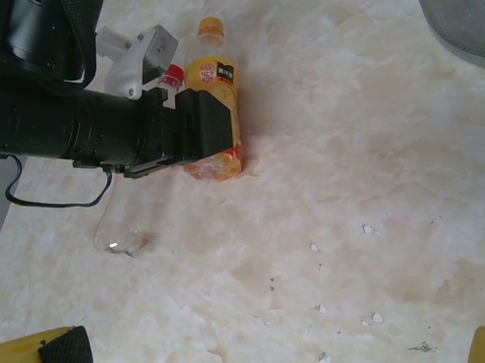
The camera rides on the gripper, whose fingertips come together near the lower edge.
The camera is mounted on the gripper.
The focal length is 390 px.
How far must I translate sideways so my jaws align with the bottle located at (211, 68)? No need to be exact. Don't use digits.
Answer: left by three inches
Moving forward 30 inches along where it's aimed, does the hand stay short of the bottle located at (211, 68)? (Y/N)
Answer: N
